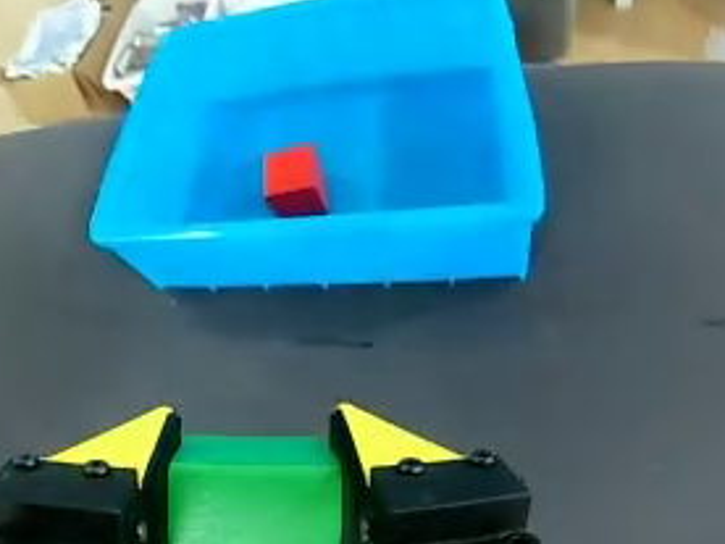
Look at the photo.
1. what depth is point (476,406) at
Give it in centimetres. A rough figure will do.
25 centimetres
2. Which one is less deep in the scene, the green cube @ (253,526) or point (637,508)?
the green cube @ (253,526)
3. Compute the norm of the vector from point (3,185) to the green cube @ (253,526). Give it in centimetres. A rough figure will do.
45 centimetres
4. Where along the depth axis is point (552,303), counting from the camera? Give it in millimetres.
269 millimetres
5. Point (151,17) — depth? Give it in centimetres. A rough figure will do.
151 centimetres
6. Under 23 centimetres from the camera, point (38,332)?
no
